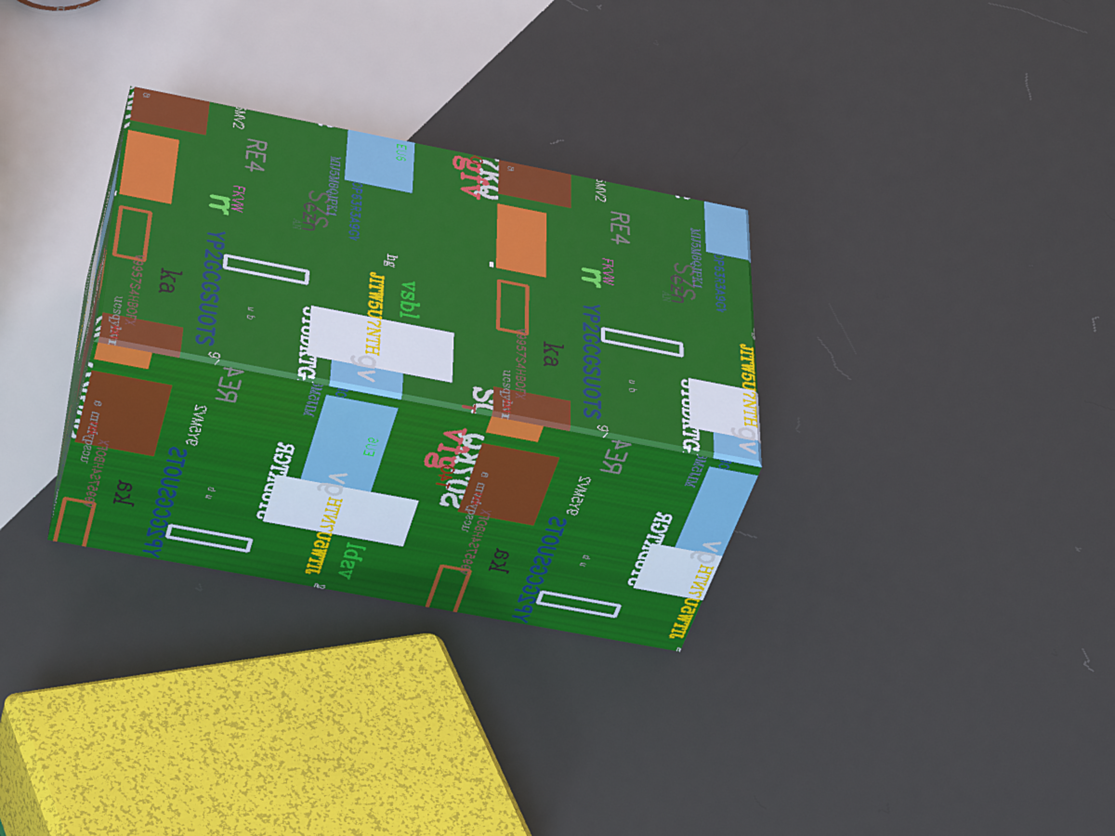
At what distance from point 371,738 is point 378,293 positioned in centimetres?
9.5

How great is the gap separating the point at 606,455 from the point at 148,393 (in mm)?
91

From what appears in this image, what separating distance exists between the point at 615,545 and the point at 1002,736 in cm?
9.8

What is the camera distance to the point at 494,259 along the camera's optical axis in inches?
27.33

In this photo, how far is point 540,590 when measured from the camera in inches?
27.55

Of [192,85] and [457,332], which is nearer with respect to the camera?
[457,332]

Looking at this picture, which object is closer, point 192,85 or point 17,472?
point 17,472

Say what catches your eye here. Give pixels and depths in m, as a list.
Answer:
- box [410,374]: 0.665 m

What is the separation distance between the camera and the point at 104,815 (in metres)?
0.607

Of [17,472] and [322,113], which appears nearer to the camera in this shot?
[17,472]

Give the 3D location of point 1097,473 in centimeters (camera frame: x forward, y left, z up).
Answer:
(78.7, -12.5, -1.3)

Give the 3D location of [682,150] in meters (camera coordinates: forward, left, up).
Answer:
(0.829, -0.030, 0.065)

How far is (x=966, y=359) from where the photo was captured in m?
0.803

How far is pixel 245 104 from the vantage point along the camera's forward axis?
2.621 feet

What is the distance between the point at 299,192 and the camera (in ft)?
2.273

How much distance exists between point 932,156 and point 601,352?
0.197 metres

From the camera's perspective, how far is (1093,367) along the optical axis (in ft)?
2.668

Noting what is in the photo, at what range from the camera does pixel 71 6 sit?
0.804 meters
